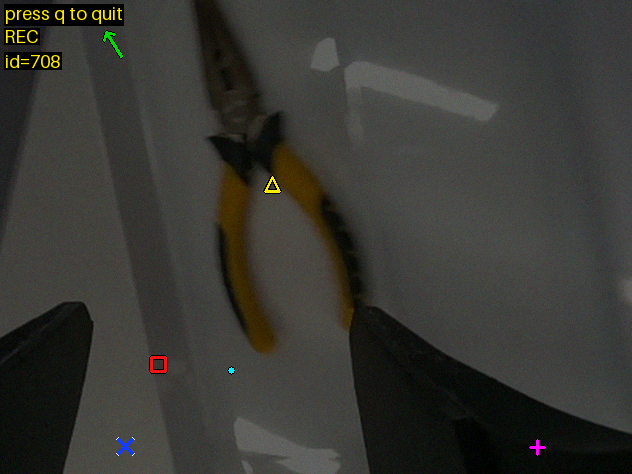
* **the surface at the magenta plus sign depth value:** 0.065 m
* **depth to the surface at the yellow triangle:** 0.270 m
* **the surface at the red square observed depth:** 0.272 m
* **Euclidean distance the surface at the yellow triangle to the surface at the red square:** 0.095 m
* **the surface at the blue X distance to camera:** 0.296 m
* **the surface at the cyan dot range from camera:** 0.281 m
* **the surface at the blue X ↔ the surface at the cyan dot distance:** 0.072 m
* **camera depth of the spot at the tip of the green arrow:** 0.274 m
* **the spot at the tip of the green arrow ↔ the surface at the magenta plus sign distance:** 0.266 m
